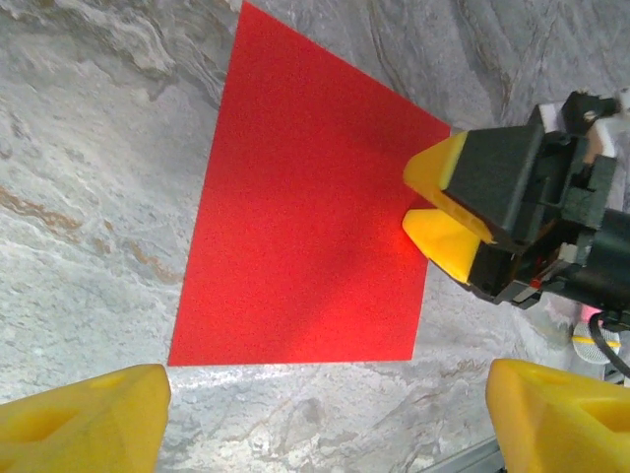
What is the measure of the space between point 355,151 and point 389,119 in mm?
41

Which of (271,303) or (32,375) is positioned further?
(271,303)

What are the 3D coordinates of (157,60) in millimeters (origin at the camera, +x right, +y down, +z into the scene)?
(-77, -84, 183)

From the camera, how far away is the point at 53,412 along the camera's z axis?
0.232 ft

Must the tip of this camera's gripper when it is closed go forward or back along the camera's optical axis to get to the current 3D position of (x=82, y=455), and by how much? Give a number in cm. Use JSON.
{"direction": "back", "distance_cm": 3.1}

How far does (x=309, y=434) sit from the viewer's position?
0.838ft

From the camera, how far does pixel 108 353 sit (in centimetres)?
17.9

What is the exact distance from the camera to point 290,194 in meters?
0.234

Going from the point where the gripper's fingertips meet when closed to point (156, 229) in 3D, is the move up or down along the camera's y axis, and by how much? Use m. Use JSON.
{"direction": "up", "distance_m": 0.039}

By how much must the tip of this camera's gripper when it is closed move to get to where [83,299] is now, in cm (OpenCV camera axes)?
(-10.7, -0.7, 7.9)

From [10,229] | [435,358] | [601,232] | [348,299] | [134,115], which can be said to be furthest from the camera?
[435,358]

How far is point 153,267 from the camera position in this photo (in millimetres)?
189

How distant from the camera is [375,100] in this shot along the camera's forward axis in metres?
0.271

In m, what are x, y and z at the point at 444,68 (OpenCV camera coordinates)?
(0.102, -0.138, 0.315)

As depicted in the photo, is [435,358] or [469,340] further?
[469,340]

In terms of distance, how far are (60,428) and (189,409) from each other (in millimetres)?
153

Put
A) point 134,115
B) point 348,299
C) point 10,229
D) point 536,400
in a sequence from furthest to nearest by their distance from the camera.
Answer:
point 348,299 > point 134,115 > point 10,229 > point 536,400

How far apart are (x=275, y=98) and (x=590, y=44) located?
490 mm

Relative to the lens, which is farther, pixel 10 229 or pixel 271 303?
pixel 271 303

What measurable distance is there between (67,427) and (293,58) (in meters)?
0.217

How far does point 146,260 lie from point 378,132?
0.176m

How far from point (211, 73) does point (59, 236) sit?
0.350 ft

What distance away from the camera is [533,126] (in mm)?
186

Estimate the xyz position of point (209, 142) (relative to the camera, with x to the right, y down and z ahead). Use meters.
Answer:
(-0.058, -0.049, 0.201)

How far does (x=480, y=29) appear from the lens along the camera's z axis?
13.49 inches

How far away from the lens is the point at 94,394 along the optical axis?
0.074 meters

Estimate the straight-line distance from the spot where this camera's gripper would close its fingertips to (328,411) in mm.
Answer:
191
